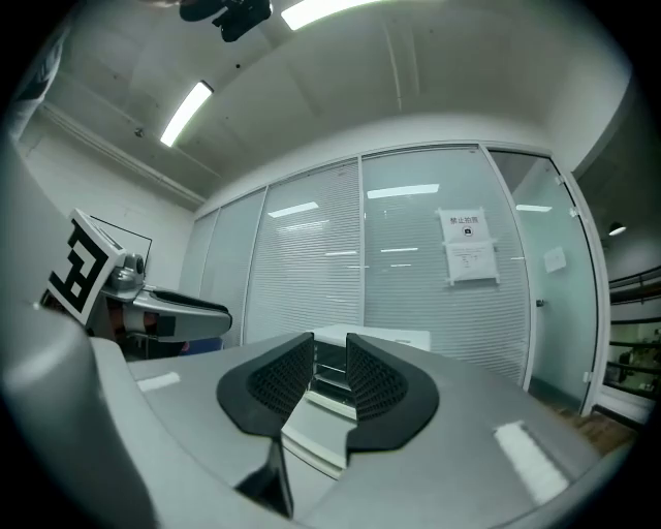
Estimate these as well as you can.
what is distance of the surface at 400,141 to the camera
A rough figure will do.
Roughly 1.11 m.

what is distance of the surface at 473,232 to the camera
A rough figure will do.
Roughly 0.75 m.

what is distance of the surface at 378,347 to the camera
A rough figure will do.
Roughly 0.08 m.

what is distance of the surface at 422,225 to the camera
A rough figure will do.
Roughly 0.90 m.

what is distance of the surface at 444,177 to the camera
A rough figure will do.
Roughly 0.90 m.

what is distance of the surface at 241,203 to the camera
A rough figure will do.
Roughly 1.82 m.

